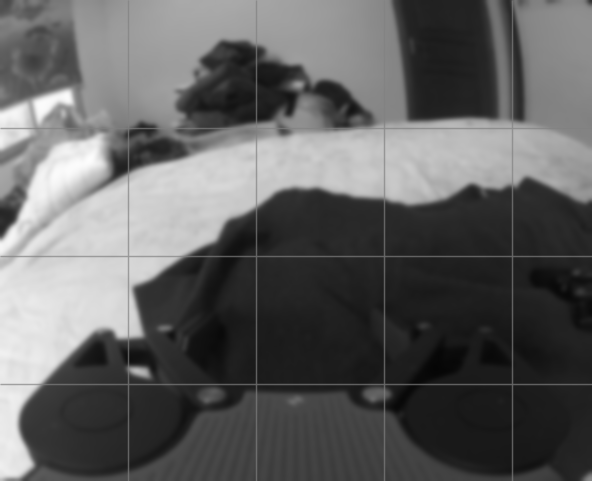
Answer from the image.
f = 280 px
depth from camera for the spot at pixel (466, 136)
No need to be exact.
~0.46 m
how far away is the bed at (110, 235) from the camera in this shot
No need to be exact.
~0.33 m
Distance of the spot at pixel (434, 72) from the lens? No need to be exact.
~1.82 m
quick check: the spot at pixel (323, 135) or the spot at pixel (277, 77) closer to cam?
the spot at pixel (323, 135)
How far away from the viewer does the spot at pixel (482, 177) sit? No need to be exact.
~0.30 m
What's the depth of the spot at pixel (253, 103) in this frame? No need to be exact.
~1.53 m
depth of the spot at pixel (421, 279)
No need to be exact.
~0.15 m
